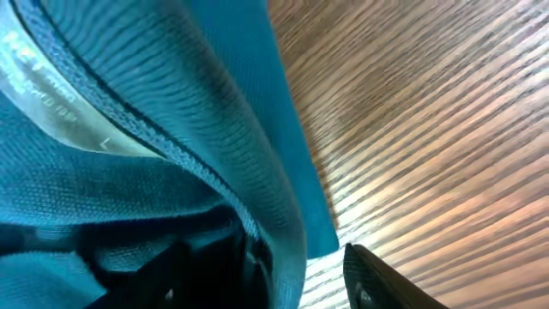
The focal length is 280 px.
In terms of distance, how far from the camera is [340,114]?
0.11 m

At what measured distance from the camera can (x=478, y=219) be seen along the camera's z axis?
0.404 feet

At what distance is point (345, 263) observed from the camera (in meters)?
0.10

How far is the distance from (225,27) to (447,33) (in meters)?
0.08

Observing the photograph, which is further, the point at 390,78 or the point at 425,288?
the point at 425,288

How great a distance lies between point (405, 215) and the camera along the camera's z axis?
0.13 meters

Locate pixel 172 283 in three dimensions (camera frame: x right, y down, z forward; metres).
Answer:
(-0.028, 0.037, 0.079)

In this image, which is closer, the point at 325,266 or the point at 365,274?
the point at 365,274

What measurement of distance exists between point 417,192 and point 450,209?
0.68 inches

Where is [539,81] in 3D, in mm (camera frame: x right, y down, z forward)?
(93, -25, 96)

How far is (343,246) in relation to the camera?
5.62 inches

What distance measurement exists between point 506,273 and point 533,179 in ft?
0.17

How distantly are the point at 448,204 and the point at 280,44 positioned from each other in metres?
0.10

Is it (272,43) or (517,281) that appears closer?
(272,43)

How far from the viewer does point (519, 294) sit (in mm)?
137

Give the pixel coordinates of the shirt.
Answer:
(171,103)

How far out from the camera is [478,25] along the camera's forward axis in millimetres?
92

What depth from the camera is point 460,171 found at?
11.5 centimetres
